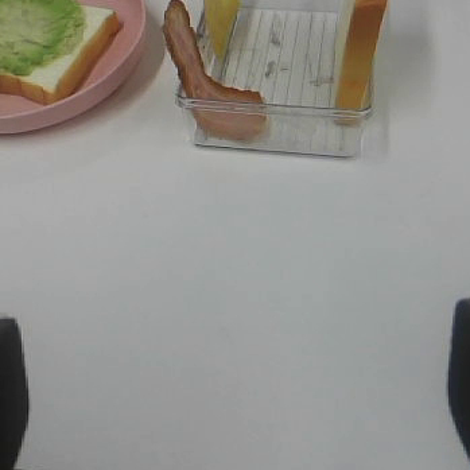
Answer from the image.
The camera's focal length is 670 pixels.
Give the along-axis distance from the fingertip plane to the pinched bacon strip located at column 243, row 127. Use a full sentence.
The fingertips would draw level with the pinched bacon strip located at column 243, row 127 after a forward move of 34.6 cm.
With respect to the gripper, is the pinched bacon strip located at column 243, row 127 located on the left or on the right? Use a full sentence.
Relative to the end effector, the pinched bacon strip located at column 243, row 127 falls on the right.
